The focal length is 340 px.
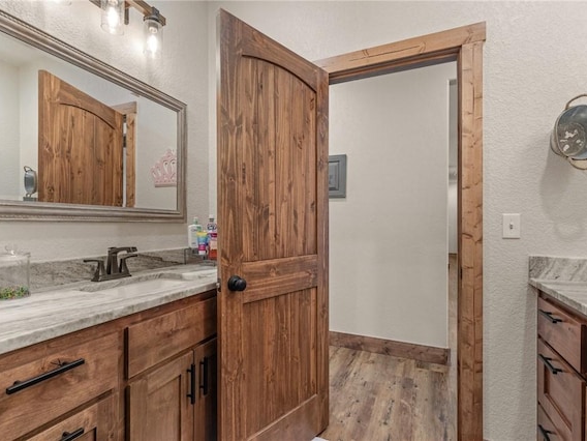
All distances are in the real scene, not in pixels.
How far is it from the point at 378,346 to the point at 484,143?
197 centimetres

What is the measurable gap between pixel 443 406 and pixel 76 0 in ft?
9.96

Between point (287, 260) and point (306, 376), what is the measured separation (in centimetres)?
66

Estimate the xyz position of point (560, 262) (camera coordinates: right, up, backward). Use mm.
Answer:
(1291, -202, -1638)

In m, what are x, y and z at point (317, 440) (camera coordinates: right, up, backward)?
(0.13, -1.19, -1.85)

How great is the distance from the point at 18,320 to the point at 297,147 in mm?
1332

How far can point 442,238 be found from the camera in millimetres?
2805

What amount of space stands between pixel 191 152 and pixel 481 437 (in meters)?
2.37

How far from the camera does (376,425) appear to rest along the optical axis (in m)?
1.97

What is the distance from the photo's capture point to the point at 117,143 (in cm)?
184

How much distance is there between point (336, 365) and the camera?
9.10 ft

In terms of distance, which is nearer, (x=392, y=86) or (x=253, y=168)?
(x=253, y=168)

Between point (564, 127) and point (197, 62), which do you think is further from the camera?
point (197, 62)

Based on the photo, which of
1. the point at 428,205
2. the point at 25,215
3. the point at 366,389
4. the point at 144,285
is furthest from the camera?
the point at 428,205

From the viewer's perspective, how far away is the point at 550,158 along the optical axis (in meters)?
1.67

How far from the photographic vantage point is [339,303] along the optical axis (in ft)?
10.4

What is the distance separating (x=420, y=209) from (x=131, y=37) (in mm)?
2387

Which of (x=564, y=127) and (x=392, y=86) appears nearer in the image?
(x=564, y=127)

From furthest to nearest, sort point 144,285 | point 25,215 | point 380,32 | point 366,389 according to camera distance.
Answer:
1. point 366,389
2. point 380,32
3. point 144,285
4. point 25,215

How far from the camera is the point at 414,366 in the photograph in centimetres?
275

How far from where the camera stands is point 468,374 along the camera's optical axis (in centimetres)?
176

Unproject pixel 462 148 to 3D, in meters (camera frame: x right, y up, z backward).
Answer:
(0.89, 0.38, -1.79)

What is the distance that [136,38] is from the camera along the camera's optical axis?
1.94m
